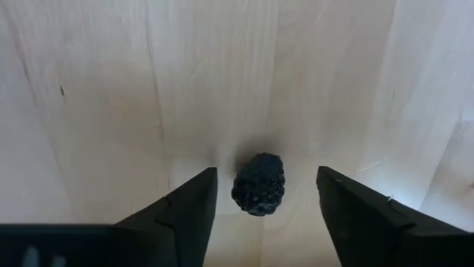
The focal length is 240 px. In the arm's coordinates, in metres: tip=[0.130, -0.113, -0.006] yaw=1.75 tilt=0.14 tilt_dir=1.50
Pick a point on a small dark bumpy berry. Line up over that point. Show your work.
Small dark bumpy berry: at (258, 185)
Spot straight below the gripper: (261, 177)
Gap right in the picture ≈ -0.003 m
Gap up in the picture ≈ 0.004 m
Picture right, in the arm's axes = (cos(yaw), sin(yaw)) = (cos(1.75), sin(1.75)) = (-0.178, 0.984)
Picture up, in the arm's axes = (-sin(yaw), cos(yaw)) = (-0.984, -0.178)
Move = gap right * picture right + gap up * picture up = -0.003 * (-0.178, 0.984) + 0.004 * (-0.984, -0.178) = (-0.003, -0.004) m
Goal = tip + move = (0.130, -0.113) + (-0.003, -0.004) = (0.127, -0.117) m
Length of the move = sqrt((-0.003)^2 + (-0.004)^2) = 0.005 m
Lined up before the move (within 0.02 m)? 0.005 < 0.02, so yes
